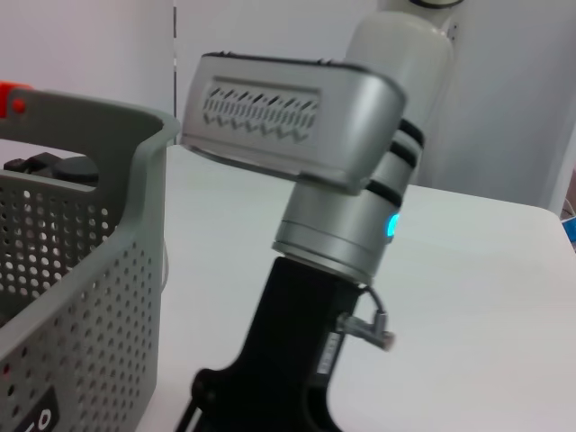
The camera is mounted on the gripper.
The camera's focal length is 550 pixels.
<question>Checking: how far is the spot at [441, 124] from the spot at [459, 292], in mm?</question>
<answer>Estimated: 377 millimetres.</answer>
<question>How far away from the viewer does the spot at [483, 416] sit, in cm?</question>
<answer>40.2 centimetres or so.</answer>
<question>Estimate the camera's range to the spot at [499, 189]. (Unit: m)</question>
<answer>0.895 metres.</answer>
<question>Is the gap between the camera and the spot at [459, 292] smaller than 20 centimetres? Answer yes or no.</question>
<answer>no</answer>
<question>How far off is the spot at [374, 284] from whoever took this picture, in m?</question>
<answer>It's roughly 0.553 metres from the lens.</answer>
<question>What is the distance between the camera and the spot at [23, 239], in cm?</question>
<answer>40.0 centimetres or so.</answer>
